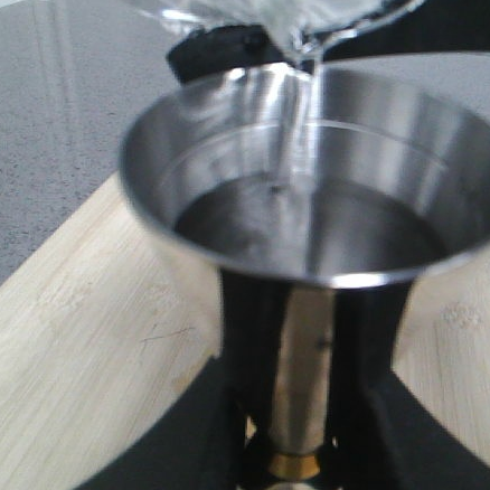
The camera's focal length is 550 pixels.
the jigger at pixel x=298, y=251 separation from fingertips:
4.1 centimeters
